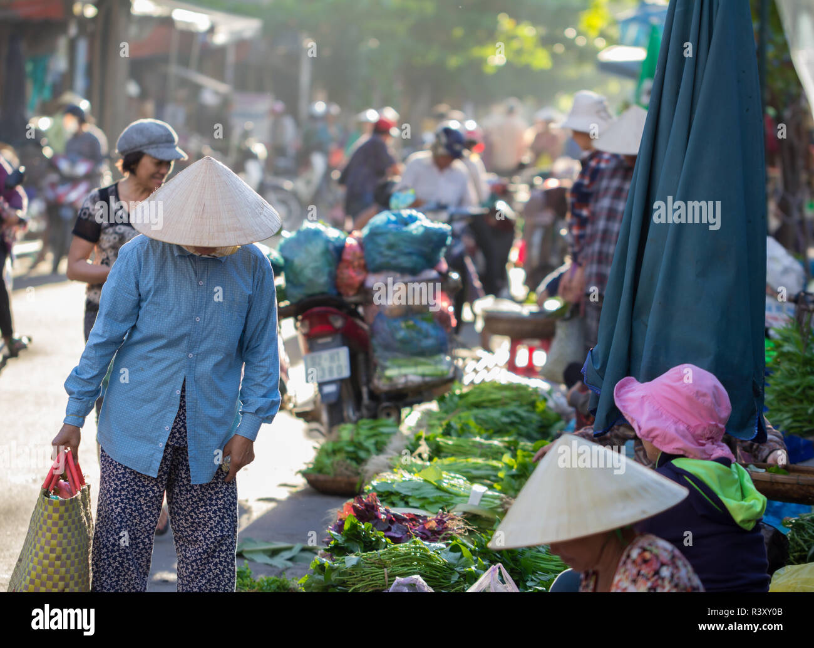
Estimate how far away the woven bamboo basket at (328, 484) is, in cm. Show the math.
Endpoints: (304, 477), (362, 482)
True span ≈ 35.1 cm
Span in pixels = √((362 − 304)² + (482 − 477)²) = 58 px
Focal length ≈ 1020 px
Depth = focal length × true span ÷ span in pixels = 1020 × 35.1 ÷ 58 = 617.3 cm
